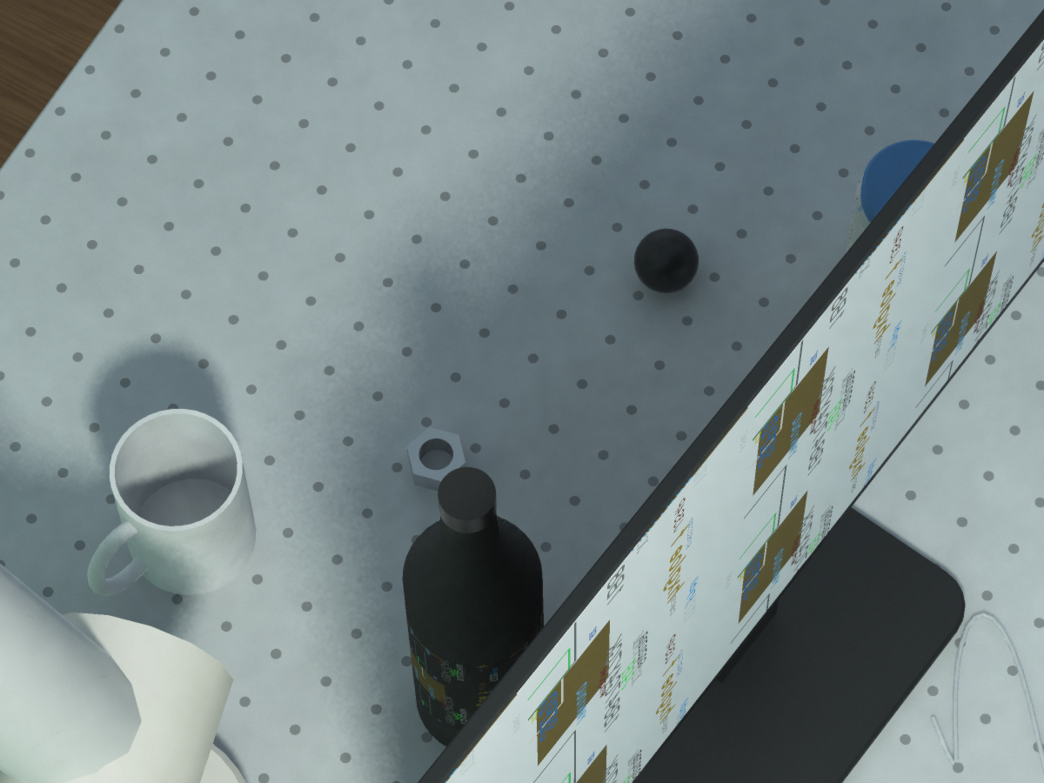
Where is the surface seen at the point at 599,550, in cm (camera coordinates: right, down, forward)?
(4.7, 9.5, 220.3)

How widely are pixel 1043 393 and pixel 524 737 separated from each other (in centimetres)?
60.4

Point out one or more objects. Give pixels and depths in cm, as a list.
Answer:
- mug (177, 506): 221.4 cm

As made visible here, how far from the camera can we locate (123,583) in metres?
2.17

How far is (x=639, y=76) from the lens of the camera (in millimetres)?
2338

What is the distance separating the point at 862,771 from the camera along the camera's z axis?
2.14 meters

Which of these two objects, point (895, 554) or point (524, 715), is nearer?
point (524, 715)

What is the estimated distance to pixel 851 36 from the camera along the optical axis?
92.47 inches

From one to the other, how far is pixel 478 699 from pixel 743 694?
0.18m

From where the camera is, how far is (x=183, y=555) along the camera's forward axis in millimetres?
2138

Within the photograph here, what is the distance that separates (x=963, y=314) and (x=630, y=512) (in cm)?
26.0

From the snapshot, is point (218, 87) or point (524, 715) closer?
point (524, 715)

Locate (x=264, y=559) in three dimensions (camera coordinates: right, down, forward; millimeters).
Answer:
(-154, 101, 2204)

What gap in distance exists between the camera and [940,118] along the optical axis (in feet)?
7.62

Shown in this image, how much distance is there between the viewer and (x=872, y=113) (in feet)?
7.63

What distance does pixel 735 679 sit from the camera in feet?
7.08

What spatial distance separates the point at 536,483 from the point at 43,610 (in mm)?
443

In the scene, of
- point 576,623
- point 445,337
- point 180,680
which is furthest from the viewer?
point 445,337
